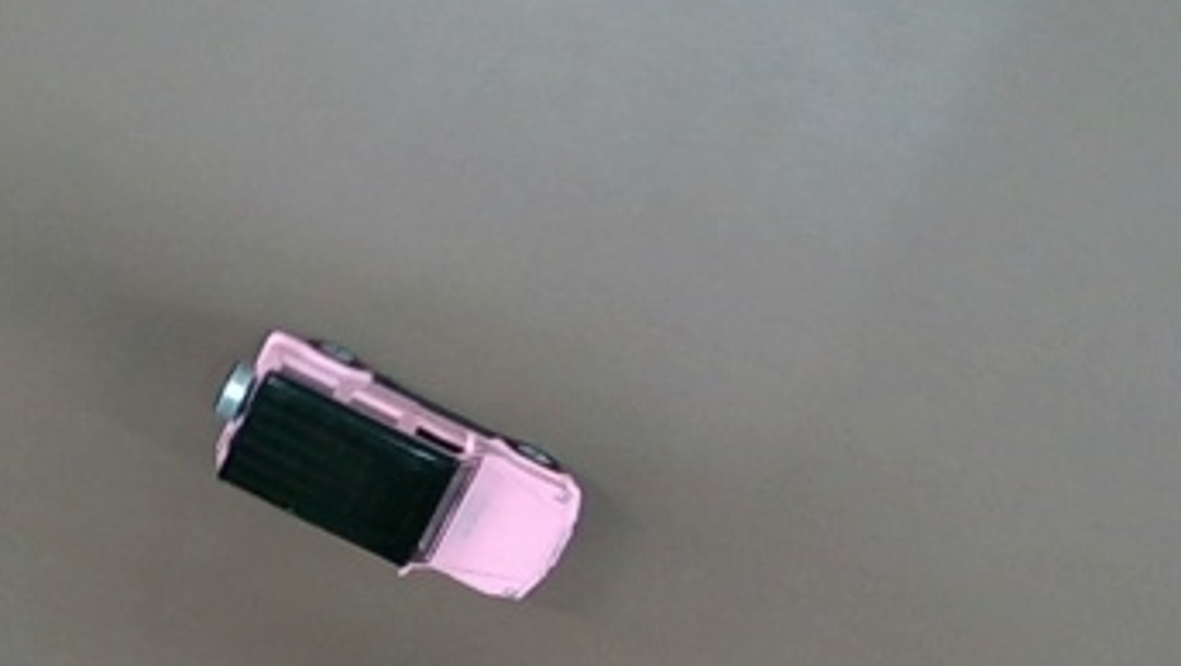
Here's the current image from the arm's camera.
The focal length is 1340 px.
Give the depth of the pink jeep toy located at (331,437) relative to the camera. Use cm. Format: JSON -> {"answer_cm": 43.9}
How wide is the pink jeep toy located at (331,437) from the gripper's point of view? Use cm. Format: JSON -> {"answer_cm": 5.4}
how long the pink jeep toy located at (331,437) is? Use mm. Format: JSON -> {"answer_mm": 130}
